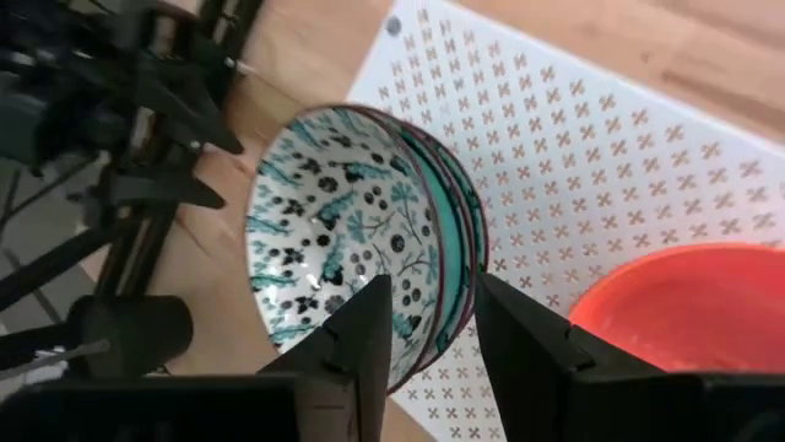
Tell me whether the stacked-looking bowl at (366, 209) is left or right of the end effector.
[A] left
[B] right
A
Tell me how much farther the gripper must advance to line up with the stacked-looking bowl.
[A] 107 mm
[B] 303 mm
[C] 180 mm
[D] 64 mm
A
